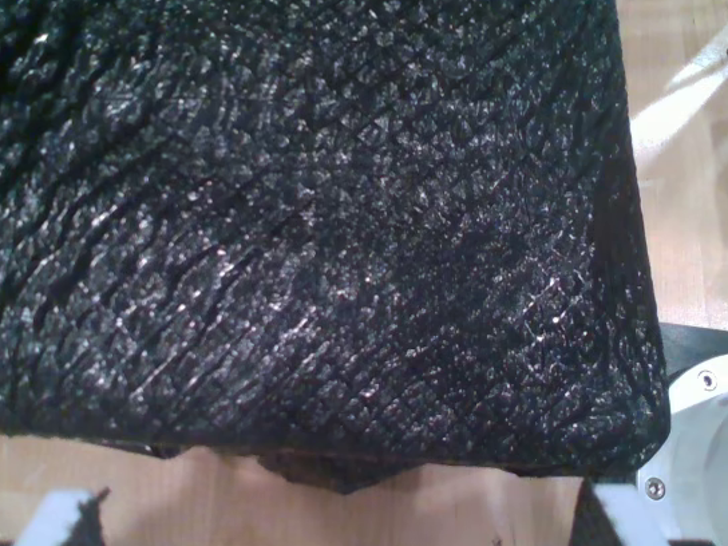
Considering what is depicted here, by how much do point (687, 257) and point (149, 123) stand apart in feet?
0.861

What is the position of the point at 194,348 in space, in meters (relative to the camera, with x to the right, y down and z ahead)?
(-0.047, 0.021, 0.226)

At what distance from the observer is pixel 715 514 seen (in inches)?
11.81

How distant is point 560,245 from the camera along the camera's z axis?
0.266 meters

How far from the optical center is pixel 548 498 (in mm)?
334

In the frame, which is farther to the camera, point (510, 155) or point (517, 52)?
point (517, 52)

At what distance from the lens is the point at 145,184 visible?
0.792 feet

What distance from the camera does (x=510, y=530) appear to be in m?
0.327

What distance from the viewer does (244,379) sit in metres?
0.227

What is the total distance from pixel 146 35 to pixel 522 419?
0.555 feet

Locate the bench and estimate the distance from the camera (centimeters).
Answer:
(333, 530), 31.3 centimeters

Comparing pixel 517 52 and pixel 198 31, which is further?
pixel 517 52

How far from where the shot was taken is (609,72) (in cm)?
30.8

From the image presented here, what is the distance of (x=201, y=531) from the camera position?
11.96 inches

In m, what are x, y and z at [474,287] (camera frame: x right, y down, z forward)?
(0.034, 0.004, 0.251)

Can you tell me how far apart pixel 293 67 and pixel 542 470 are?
151 mm

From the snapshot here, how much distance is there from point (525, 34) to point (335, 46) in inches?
2.88

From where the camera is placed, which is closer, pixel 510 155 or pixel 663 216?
pixel 510 155
